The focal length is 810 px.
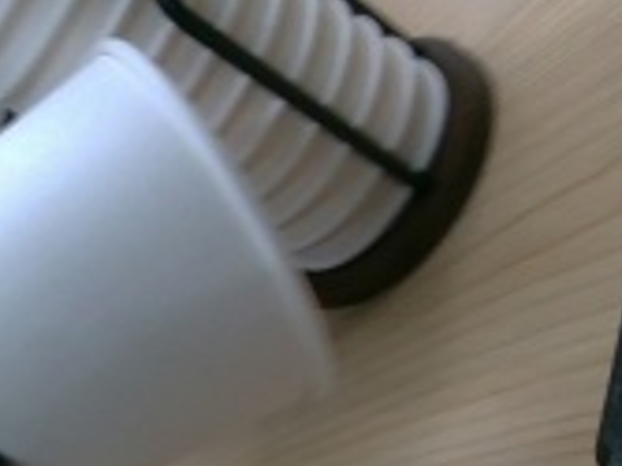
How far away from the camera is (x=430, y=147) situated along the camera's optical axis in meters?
0.278

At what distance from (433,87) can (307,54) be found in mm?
54

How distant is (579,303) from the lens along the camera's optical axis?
0.224 meters

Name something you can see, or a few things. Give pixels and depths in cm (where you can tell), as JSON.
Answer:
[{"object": "black wire holder", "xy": [459, 158]}, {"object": "cup", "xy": [68, 322], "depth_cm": 13.1}]

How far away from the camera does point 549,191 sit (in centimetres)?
25.0

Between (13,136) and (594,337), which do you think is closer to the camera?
(13,136)

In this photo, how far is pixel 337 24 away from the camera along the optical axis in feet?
0.869

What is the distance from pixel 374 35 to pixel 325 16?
0.074 feet

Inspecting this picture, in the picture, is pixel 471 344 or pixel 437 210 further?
pixel 437 210

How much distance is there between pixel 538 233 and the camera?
0.246 meters

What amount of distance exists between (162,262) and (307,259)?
0.523 feet

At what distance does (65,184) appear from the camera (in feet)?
0.443

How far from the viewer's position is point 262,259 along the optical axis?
0.138m

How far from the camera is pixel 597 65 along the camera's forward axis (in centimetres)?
26.0

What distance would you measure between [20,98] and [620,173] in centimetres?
16.5

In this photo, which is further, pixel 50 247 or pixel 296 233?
pixel 296 233

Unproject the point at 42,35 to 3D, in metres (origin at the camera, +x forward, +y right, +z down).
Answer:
(0.213, -0.073, -0.054)

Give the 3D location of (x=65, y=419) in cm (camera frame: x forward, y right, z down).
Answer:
(13.4, -4.2, 3.2)
